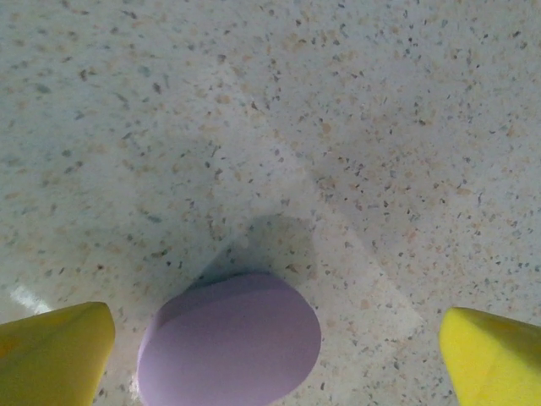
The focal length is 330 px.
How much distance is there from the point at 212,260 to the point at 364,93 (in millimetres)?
89

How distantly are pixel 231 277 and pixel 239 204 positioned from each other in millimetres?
28

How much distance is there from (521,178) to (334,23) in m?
0.118

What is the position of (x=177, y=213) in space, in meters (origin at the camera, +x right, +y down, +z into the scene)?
(-0.033, 0.004, 0.117)

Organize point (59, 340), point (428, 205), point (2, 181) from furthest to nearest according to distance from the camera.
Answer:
1. point (428, 205)
2. point (2, 181)
3. point (59, 340)

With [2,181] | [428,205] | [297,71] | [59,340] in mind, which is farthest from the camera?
[428,205]

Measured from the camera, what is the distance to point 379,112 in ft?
0.441

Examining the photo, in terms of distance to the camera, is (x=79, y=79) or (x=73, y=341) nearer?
(x=73, y=341)

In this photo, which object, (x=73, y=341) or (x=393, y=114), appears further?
(x=393, y=114)

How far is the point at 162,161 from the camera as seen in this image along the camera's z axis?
0.373ft

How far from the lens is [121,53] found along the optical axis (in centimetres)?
10.7

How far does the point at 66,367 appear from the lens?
0.074 m

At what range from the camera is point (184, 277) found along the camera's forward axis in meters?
0.120

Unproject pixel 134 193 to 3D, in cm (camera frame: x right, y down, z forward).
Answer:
(-4.6, -0.3, 11.2)

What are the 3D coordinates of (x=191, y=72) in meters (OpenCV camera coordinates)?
(-0.027, -0.045, 0.113)

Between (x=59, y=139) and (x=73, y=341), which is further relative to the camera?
(x=59, y=139)

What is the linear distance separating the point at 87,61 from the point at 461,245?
0.555ft

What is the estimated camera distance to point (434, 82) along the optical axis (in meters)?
0.140

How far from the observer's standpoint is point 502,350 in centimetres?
6.7

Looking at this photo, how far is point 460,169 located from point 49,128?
0.163 metres

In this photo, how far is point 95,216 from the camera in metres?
0.110

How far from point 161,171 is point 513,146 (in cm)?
16.0

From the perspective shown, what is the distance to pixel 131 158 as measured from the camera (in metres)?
0.111
